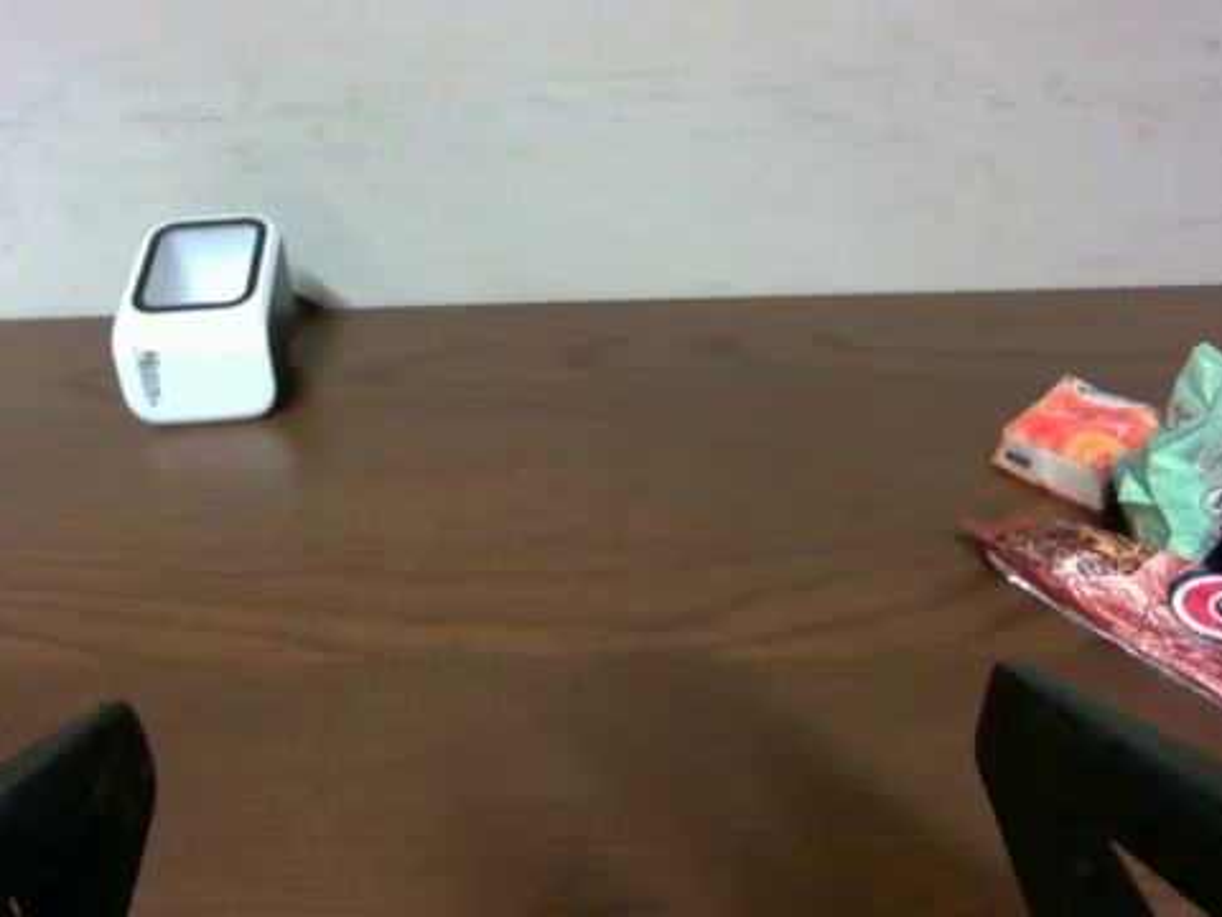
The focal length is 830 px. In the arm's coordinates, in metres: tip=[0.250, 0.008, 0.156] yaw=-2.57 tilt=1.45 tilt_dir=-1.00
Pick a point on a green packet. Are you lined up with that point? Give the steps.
Green packet: pixel (1190, 480)
Spot straight below the gripper: below the image
Offset right in the image ≈ 0.257 m
Offset up in the image ≈ 0.215 m
Image right, in the arm's axes = (cos(yaw), sin(yaw)) = (cos(-2.57), sin(-2.57)) = (-0.841, -0.541)
Image up, in the arm's axes = (-sin(yaw), cos(yaw)) = (0.541, -0.841)
Move = offset right × image right + offset up × image up = 0.257 × (-0.841, -0.541) + 0.215 × (0.541, -0.841) = (-0.100, -0.320) m
Goal = tip + move = (0.250, 0.008) + (-0.100, -0.320) = (0.150, -0.312) m
Length of the move = √((-0.100)² + (-0.320)²) = 0.335 m
Lined up (within 0.02 m)? 0.335 ≥ 0.02, so no
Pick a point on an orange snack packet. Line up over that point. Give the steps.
Orange snack packet: pixel (1083, 424)
Spot straight below the gripper: below the image
Offset right in the image ≈ 0.253 m
Offset up in the image ≈ 0.281 m
Image right, in the arm's axes = (cos(yaw), sin(yaw)) = (cos(-2.57), sin(-2.57)) = (-0.841, -0.541)
Image up, in the arm's axes = (-sin(yaw), cos(yaw)) = (0.541, -0.841)
Move = offset right × image right + offset up × image up = 0.253 × (-0.841, -0.541) + 0.281 × (0.541, -0.841) = (-0.061, -0.373) m
Goal = tip + move = (0.250, 0.008) + (-0.061, -0.373) = (0.189, -0.365) m
Length of the move = √((-0.061)² + (-0.373)²) = 0.378 m
Lined up to begin with (within 0.02 m)? 0.378 ≥ 0.02, so no
